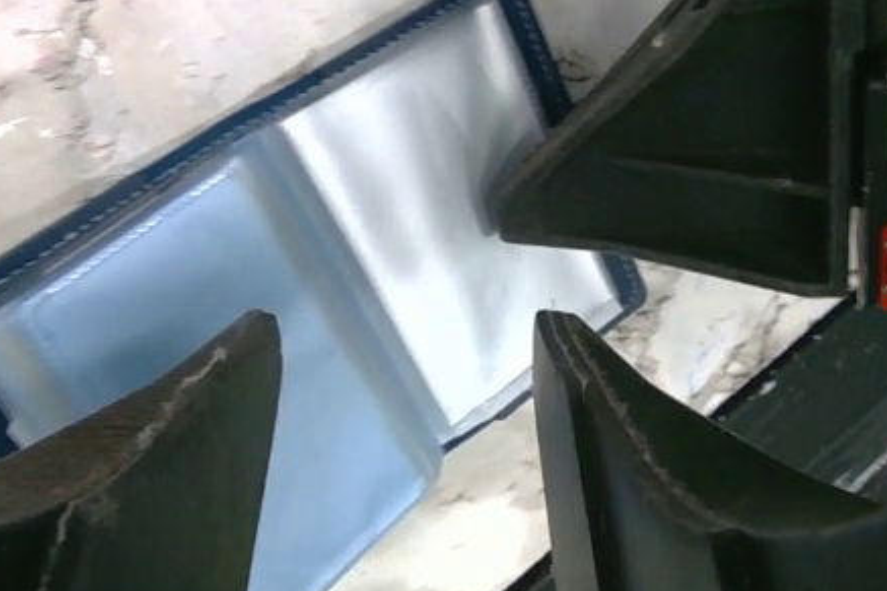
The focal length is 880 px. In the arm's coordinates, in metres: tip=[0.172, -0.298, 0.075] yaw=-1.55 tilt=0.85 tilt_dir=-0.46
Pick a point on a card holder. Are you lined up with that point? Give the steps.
Card holder: at (309, 218)
Spot straight below the gripper: (308, 274)
Offset right in the picture: about 0.002 m
Offset up in the picture: about 0.012 m
Picture right, in the arm's axes = (cos(yaw), sin(yaw)) = (cos(-1.55), sin(-1.55)) = (0.021, -1.000)
Picture up, in the arm's axes = (-sin(yaw), cos(yaw)) = (1.000, 0.021)
Move = offset right * picture right + offset up * picture up = 0.002 * (0.021, -1.000) + 0.012 * (1.000, 0.021) = (0.012, -0.002) m
New position = tip + move = (0.172, -0.298) + (0.012, -0.002) = (0.184, -0.300) m
Distance to move = sqrt(0.012^2 + (-0.002)^2) = 0.012 m
Lined up (within 0.02 m)? 0.012 < 0.02, so yes
